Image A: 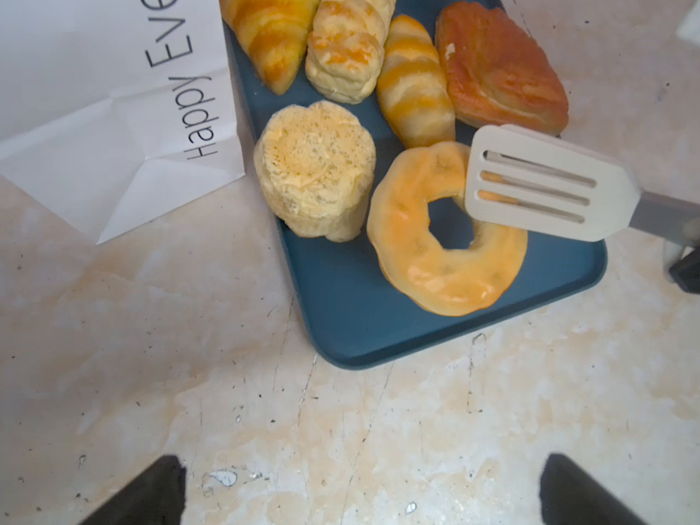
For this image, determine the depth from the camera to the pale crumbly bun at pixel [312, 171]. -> 23.9 cm
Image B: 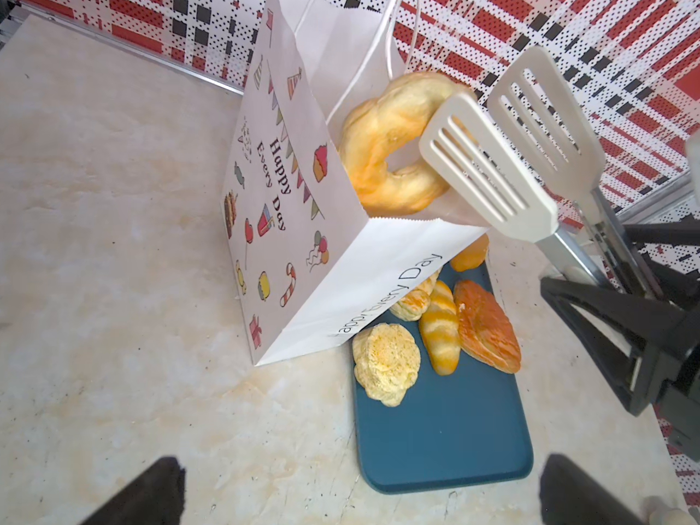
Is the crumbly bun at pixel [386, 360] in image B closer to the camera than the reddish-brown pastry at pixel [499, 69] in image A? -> no
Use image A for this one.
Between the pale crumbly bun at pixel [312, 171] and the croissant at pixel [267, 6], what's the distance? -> 13.5 cm
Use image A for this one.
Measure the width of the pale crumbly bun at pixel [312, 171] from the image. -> 7.9 cm
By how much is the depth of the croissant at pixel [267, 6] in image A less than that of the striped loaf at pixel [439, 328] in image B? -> 23.1 cm
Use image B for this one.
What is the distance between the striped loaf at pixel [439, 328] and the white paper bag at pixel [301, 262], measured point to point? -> 28.2 cm
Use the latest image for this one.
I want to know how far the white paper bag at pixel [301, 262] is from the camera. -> 28.2 cm
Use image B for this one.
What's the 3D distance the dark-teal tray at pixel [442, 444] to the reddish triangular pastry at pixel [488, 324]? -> 17.0 cm
